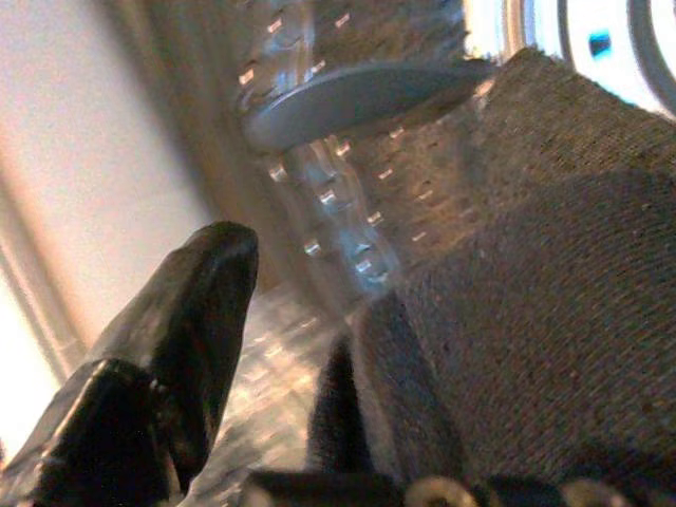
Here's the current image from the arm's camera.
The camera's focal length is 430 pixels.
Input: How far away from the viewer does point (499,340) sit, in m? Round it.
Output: About 0.06 meters from the camera.
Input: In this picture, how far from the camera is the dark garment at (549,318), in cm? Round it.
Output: 6 centimeters.
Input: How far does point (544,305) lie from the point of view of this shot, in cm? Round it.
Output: The depth is 6 centimeters.
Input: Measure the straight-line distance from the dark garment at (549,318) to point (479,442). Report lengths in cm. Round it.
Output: I get 2 centimeters.
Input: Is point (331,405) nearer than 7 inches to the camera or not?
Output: Yes
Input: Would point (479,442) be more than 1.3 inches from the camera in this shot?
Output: Yes
